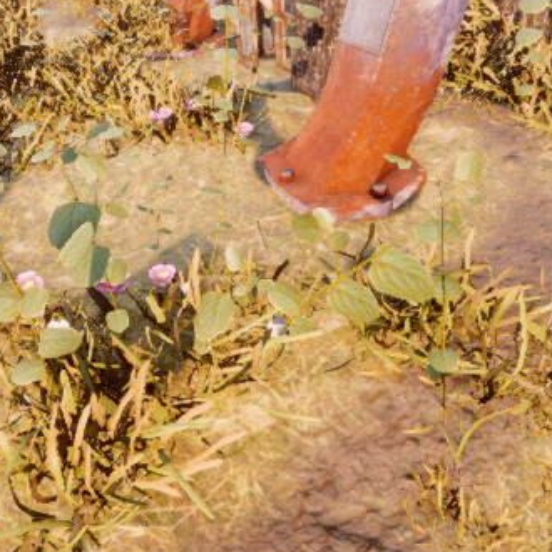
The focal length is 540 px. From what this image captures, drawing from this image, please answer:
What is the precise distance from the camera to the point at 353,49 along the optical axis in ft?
26.4

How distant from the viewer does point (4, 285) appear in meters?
3.92

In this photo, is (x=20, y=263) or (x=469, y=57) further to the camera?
(x=469, y=57)

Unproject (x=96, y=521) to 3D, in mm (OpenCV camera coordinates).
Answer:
(-1547, 2070, 4514)

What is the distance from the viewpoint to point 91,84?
36.5 feet

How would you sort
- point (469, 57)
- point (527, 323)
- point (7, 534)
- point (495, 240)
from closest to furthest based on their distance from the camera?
point (7, 534) < point (527, 323) < point (495, 240) < point (469, 57)

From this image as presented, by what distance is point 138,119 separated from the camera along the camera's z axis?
9.71 m

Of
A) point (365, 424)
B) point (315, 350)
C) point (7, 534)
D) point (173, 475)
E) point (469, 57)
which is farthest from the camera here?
point (469, 57)

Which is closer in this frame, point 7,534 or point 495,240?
point 7,534

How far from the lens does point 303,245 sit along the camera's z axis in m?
7.83

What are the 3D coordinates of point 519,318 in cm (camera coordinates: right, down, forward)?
(223, 38, 531)

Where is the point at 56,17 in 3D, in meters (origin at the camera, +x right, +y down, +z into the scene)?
(-7.13, -8.36, 16.19)

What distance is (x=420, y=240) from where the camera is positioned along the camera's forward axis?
4650mm

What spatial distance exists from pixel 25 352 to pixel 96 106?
20.6 feet

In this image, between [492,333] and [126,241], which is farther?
[126,241]

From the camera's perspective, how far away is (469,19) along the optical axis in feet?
36.7

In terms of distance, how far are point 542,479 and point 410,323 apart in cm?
195

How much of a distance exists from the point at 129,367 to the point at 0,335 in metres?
1.75

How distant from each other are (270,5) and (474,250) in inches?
304

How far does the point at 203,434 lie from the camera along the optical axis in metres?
5.52

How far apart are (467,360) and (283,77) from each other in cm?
886

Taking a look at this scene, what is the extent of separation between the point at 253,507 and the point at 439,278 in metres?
2.76

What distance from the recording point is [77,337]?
14.5 ft
